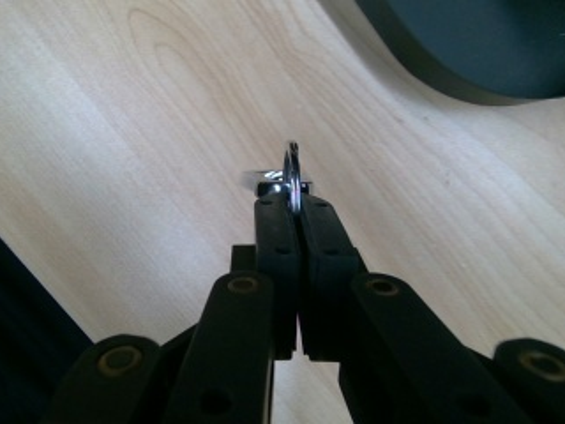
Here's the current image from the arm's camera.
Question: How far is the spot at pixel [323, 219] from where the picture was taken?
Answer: roughly 9.3 centimeters

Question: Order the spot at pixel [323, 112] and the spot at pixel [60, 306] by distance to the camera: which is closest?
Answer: the spot at pixel [323, 112]

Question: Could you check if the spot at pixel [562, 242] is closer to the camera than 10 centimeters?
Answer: no

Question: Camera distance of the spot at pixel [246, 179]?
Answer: roughly 20.6 centimeters

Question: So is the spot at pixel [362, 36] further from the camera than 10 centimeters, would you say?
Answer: yes

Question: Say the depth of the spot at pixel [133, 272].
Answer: roughly 21.2 centimeters

